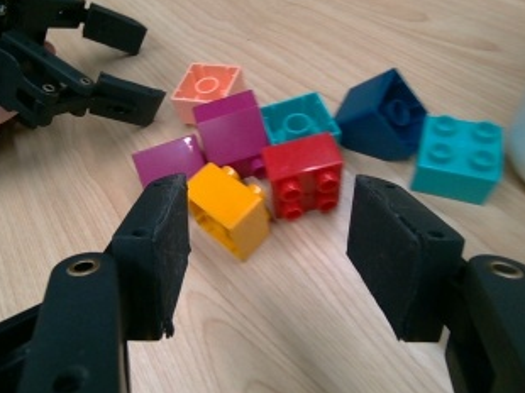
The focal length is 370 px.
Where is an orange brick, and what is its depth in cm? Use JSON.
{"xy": [227, 207], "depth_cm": 14.8}
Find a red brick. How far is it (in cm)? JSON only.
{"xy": [303, 187], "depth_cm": 15.8}
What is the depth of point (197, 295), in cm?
16.2
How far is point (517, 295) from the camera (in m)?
0.062
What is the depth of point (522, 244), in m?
0.150
